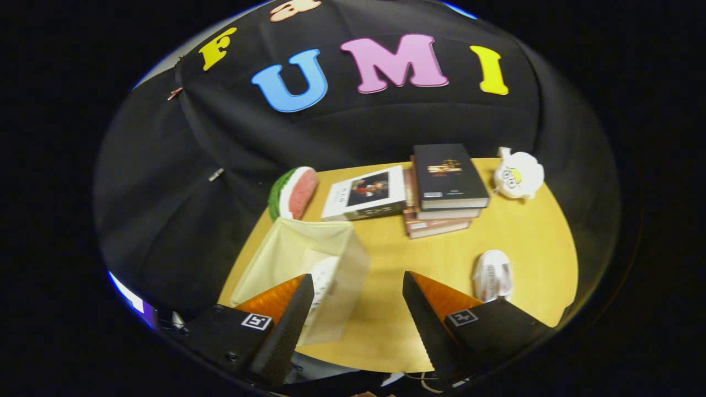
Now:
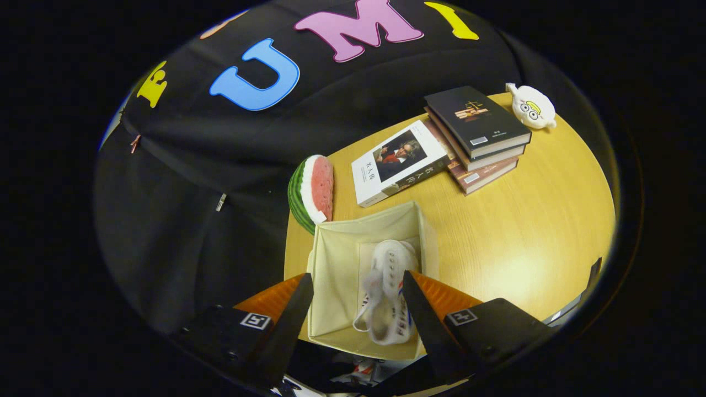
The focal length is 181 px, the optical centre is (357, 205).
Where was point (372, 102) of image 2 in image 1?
[376, 138]
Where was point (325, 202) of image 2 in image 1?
[297, 207]
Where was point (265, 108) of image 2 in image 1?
[286, 112]
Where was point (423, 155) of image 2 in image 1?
[386, 195]
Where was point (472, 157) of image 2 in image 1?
[422, 208]
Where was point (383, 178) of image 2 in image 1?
[348, 204]
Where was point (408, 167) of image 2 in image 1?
[371, 201]
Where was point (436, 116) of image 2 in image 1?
[415, 165]
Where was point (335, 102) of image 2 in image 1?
[345, 128]
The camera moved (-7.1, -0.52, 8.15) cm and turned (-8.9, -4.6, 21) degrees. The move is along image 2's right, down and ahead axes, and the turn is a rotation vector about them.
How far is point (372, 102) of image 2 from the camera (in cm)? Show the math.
Match in image 1: (376, 138)
Lens distortion: too large to triangulate
Depth: about 62.3 cm
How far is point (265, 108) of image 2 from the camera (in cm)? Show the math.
Match in image 1: (286, 112)
Lens distortion: too large to triangulate
Depth: about 56.3 cm
